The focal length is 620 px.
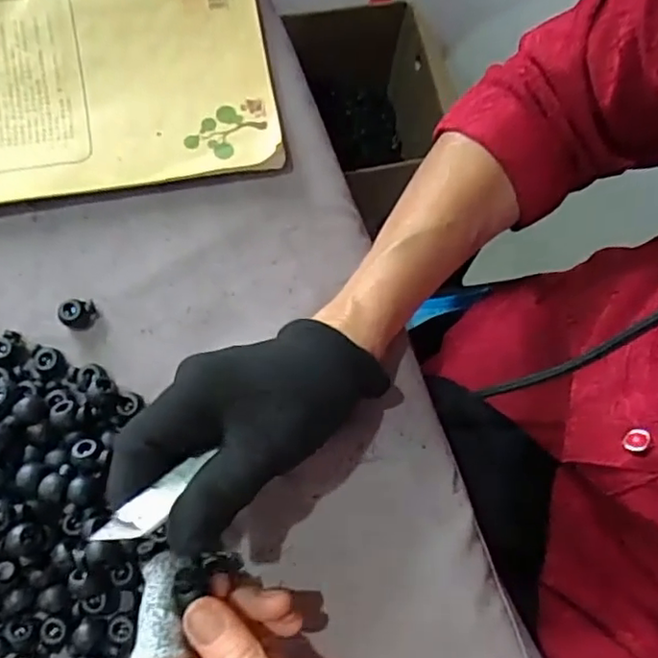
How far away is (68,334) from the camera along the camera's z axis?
0.334m

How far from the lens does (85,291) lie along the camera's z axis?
13.47 inches

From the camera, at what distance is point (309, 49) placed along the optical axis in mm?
885

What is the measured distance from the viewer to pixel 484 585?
0.303 metres

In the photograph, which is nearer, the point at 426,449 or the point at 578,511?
the point at 426,449

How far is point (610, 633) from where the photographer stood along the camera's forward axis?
36.3 cm

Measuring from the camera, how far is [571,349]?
0.389 m

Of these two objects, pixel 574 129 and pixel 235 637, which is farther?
pixel 574 129

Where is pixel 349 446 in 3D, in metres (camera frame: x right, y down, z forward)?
(0.010, 0.062, 0.320)

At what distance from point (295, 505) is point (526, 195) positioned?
21.8cm

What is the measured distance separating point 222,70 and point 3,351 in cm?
20.4

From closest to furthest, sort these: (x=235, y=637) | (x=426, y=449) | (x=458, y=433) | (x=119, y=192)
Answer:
(x=235, y=637)
(x=426, y=449)
(x=119, y=192)
(x=458, y=433)

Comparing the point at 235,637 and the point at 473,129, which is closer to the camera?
the point at 235,637

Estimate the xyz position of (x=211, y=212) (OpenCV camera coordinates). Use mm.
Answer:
(-69, -66, 364)

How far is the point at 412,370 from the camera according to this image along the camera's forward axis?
1.099 feet

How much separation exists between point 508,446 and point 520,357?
5.8cm

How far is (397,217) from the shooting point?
330 mm

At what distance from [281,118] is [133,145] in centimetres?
8.7

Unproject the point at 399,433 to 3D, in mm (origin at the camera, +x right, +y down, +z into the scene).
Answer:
(37, 56, 324)

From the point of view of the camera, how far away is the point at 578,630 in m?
0.369

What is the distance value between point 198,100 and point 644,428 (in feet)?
0.999

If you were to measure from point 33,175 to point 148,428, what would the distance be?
187mm

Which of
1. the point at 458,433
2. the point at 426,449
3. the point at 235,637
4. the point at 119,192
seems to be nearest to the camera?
the point at 235,637
